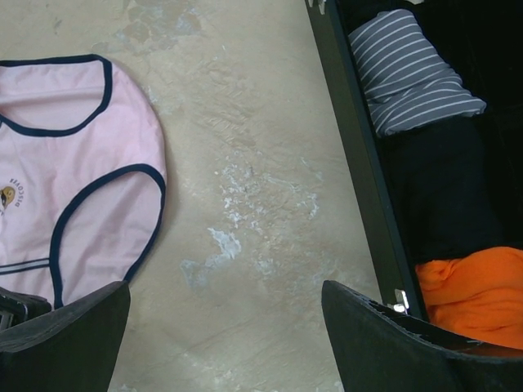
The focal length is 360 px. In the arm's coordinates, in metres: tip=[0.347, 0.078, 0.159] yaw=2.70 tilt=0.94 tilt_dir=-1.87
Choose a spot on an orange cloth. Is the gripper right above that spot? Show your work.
Orange cloth: pixel (480, 287)
Spot straight below the gripper: (259, 277)
Offset right in the picture ≈ 0.138 m
Offset up in the picture ≈ -0.006 m
Picture right, in the arm's axes = (cos(yaw), sin(yaw)) = (cos(2.70), sin(2.70)) = (-0.904, 0.427)
Picture up, in the arm's axes = (-sin(yaw), cos(yaw)) = (-0.427, -0.904)
Move = offset right * picture right + offset up * picture up = 0.138 * (-0.904, 0.427) + (-0.006) * (-0.427, -0.904) = (-0.122, 0.064) m
Target = tip + move = (0.347, 0.078) + (-0.122, 0.064) = (0.225, 0.142) m
Distance to move = sqrt((-0.122)^2 + 0.064^2) = 0.138 m
Lined up (within 0.02 m)? 0.138 >= 0.02, so no
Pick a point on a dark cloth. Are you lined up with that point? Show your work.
Dark cloth: pixel (432, 155)
Spot straight below the gripper: (259, 277)
Offset right in the picture ≈ 0.120 m
Offset up in the picture ≈ 0.078 m
Picture right, in the arm's axes = (cos(yaw), sin(yaw)) = (cos(2.70), sin(2.70)) = (-0.904, 0.427)
Picture up, in the arm's axes = (-sin(yaw), cos(yaw)) = (-0.427, -0.904)
Move = offset right * picture right + offset up * picture up = 0.120 * (-0.904, 0.427) + 0.078 * (-0.427, -0.904) = (-0.142, -0.019) m
Target = tip + move = (0.347, 0.078) + (-0.142, -0.019) = (0.205, 0.059) m
Distance to move = sqrt((-0.142)^2 + (-0.019)^2) = 0.143 m
Lined up (within 0.02 m)? 0.143 >= 0.02, so no
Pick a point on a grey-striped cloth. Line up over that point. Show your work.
Grey-striped cloth: pixel (416, 93)
Spot straight below the gripper: (259, 277)
Offset right in the picture ≈ 0.114 m
Offset up in the picture ≈ 0.121 m
Picture right, in the arm's axes = (cos(yaw), sin(yaw)) = (cos(2.70), sin(2.70)) = (-0.904, 0.427)
Picture up, in the arm's axes = (-sin(yaw), cos(yaw)) = (-0.427, -0.904)
Move = offset right * picture right + offset up * picture up = 0.114 * (-0.904, 0.427) + 0.121 * (-0.427, -0.904) = (-0.155, -0.061) m
Target = tip + move = (0.347, 0.078) + (-0.155, -0.061) = (0.192, 0.017) m
Distance to move = sqrt((-0.155)^2 + (-0.061)^2) = 0.167 m
Lined up to begin with (within 0.02 m)? 0.167 >= 0.02, so no
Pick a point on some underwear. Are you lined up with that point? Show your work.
Underwear: pixel (45, 126)
Spot straight below the gripper: (259, 277)
Offset right in the picture ≈ -0.211 m
Offset up in the picture ≈ 0.150 m
Picture right, in the arm's axes = (cos(yaw), sin(yaw)) = (cos(2.70), sin(2.70)) = (-0.904, 0.427)
Picture up, in the arm's axes = (-sin(yaw), cos(yaw)) = (-0.427, -0.904)
Move = offset right * picture right + offset up * picture up = -0.211 * (-0.904, 0.427) + 0.150 * (-0.427, -0.904) = (0.127, -0.226) m
Target = tip + move = (0.347, 0.078) + (0.127, -0.226) = (0.474, -0.148) m
Distance to move = sqrt(0.127^2 + (-0.226)^2) = 0.259 m
Lined up (within 0.02 m)? 0.259 >= 0.02, so no
